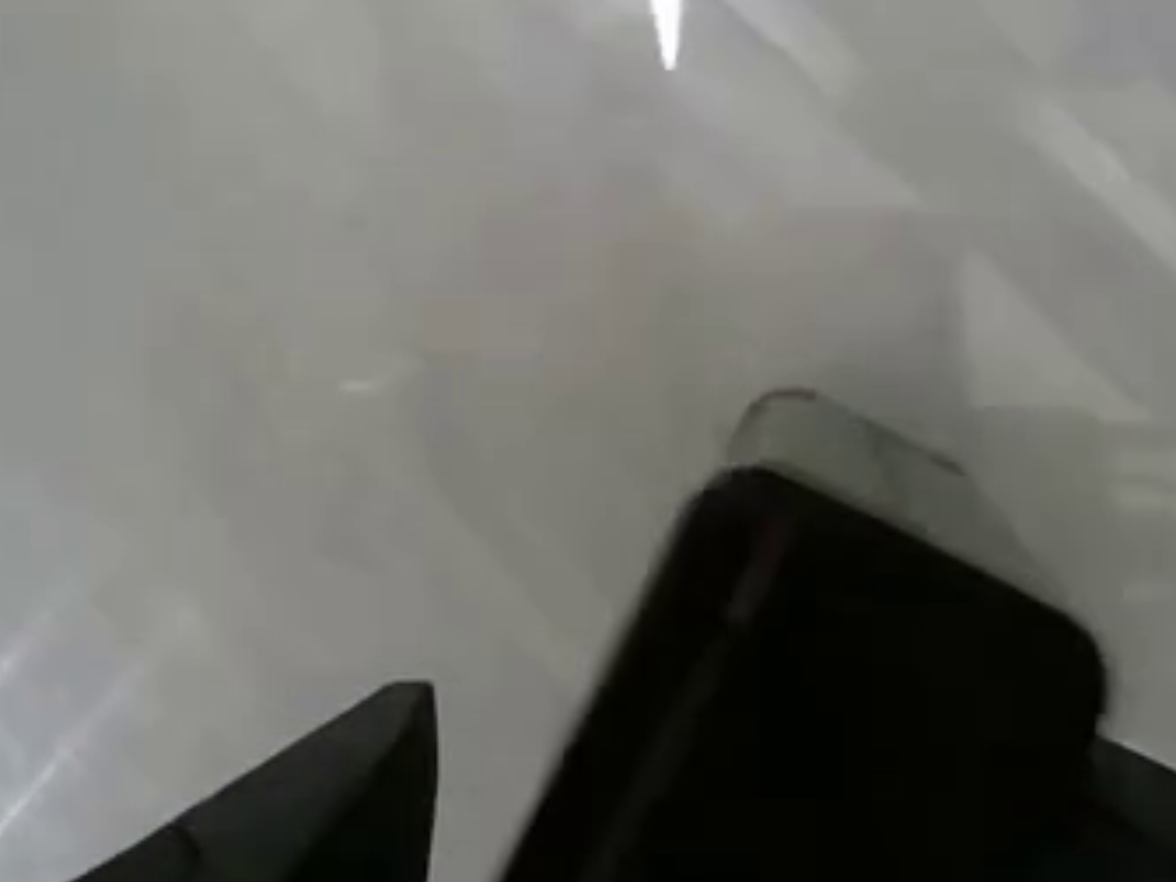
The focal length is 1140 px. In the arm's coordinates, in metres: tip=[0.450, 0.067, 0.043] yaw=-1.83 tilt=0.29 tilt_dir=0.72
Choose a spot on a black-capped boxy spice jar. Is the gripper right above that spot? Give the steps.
Black-capped boxy spice jar: pixel (768, 817)
Going straight down, the gripper lands at: (703, 739)
Error right in the image ≈ 0.009 m
Error up in the image ≈ 0.001 m
Image right, in the arm's axes = (cos(yaw), sin(yaw)) = (cos(-1.83), sin(-1.83)) = (-0.256, -0.967)
Image up, in the arm's axes = (-sin(yaw), cos(yaw)) = (0.967, -0.256)
Move = error right × image right + error up × image up = 0.009 × (-0.256, -0.967) + 0.001 × (0.967, -0.256) = (-0.001, -0.009) m
New position = tip + move = (0.450, 0.067) + (-0.001, -0.009) = (0.449, 0.058) m
Length of the move = √((-0.001)² + (-0.009)²) = 0.009 m
Lined up (within 0.02 m)? 0.009 < 0.02, so yes
